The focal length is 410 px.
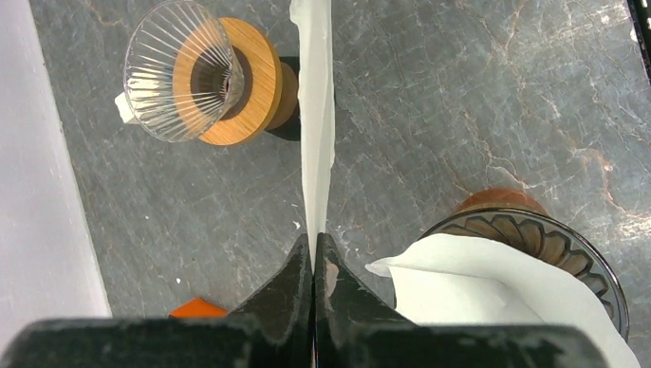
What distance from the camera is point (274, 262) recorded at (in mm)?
491

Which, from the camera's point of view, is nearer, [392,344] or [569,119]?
[392,344]

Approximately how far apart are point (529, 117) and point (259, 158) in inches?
11.30

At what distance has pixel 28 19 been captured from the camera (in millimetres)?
624

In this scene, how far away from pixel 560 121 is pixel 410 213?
159 millimetres

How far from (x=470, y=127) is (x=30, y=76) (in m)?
0.640

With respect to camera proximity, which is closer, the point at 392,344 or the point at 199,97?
the point at 392,344

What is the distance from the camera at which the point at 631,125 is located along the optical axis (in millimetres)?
343

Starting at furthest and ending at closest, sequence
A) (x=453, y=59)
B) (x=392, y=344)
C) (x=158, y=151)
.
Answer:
1. (x=158, y=151)
2. (x=453, y=59)
3. (x=392, y=344)

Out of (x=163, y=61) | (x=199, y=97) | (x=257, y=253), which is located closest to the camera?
(x=163, y=61)

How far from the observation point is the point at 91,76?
1.913 feet

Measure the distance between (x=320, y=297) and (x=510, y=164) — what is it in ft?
1.120

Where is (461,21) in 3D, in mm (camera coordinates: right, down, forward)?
(128, -153, 387)

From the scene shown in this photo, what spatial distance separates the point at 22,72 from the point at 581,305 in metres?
0.747

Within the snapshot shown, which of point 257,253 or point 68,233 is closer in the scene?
point 257,253

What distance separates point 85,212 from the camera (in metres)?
0.614

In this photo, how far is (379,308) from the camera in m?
0.083

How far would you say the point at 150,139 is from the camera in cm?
55.0

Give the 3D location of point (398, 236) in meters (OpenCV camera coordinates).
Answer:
(0.076, 0.055, 0.429)

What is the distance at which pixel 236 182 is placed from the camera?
501 millimetres

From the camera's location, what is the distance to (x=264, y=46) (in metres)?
0.309

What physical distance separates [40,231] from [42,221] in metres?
0.015

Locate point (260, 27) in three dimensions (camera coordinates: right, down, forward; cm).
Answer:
(-7.4, -17.8, 47.0)
